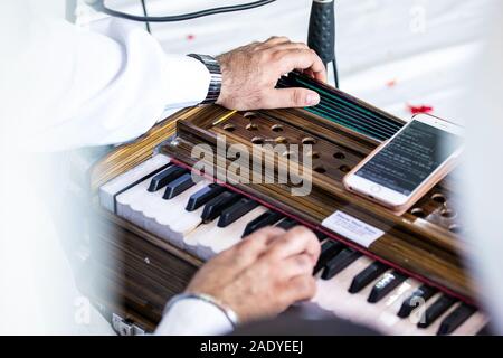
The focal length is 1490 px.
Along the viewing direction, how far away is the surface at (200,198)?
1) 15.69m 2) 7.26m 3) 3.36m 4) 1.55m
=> 4
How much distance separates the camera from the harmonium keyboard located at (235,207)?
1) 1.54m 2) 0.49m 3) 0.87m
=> 1
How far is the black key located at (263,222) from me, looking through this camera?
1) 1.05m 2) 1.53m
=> 2
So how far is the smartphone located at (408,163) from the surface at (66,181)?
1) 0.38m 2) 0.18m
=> 1
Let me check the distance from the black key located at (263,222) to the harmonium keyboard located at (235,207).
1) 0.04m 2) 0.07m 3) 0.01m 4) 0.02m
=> 1
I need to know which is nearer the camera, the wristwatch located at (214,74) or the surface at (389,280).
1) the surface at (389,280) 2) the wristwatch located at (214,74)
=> 1
